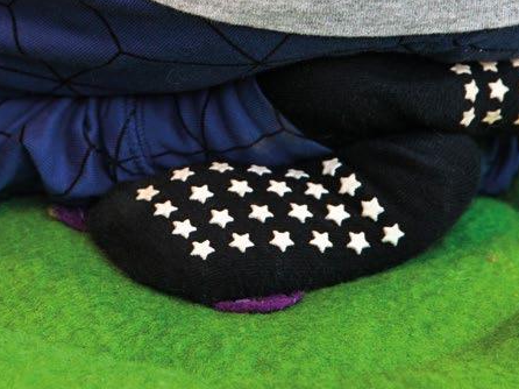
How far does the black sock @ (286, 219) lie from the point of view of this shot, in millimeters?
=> 826 mm or so.
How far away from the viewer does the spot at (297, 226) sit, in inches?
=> The depth is 32.5 in.
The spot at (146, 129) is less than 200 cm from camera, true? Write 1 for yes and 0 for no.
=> 1
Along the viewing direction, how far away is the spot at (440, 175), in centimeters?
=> 82.4 cm or so.
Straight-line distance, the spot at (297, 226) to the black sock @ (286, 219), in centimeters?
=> Best guess: 0.5 cm.
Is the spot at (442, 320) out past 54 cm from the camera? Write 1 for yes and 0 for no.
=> 1
